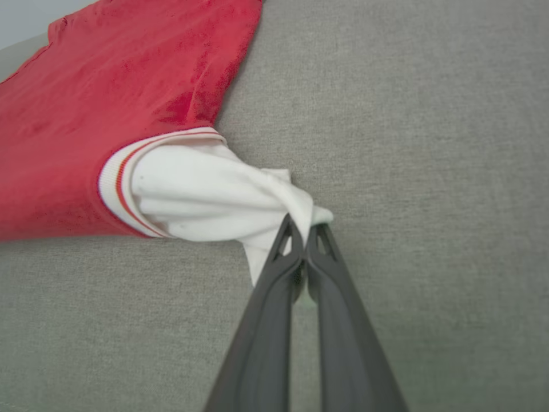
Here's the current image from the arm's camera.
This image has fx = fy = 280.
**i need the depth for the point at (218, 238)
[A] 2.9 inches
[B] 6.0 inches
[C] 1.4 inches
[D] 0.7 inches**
B

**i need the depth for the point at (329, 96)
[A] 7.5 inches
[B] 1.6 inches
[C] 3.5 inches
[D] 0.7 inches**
A

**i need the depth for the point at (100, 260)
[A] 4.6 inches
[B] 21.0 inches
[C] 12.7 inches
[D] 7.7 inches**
D

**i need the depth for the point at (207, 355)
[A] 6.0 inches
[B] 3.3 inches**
A

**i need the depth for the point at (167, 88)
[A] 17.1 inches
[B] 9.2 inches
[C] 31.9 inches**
B

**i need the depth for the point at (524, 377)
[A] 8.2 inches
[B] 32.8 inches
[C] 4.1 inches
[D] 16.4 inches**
C

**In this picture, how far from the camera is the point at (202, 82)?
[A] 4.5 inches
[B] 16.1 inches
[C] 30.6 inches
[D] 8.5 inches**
D

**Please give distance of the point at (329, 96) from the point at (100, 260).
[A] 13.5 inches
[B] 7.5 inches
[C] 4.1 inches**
B

